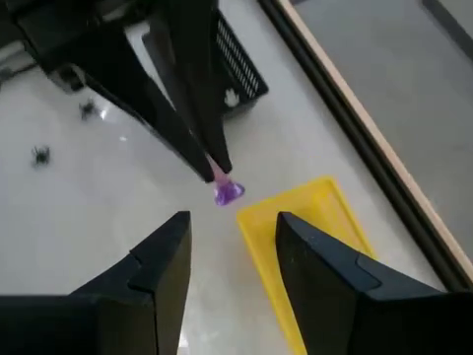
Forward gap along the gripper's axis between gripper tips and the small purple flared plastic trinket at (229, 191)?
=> 1.3 inches
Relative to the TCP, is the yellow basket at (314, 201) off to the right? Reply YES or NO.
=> YES
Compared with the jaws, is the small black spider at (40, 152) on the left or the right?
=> left
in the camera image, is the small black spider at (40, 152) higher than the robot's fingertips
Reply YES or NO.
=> YES
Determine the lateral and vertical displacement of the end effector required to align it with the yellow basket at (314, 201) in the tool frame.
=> 4.3 inches right / 4.1 inches down
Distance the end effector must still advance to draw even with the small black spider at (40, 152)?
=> 12.8 inches
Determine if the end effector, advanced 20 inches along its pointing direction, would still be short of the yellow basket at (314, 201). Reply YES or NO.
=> NO
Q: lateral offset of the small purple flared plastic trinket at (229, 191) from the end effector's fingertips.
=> 0.1 inches left
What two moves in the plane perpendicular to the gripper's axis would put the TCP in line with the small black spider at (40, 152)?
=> 9.7 inches left / 2.7 inches down
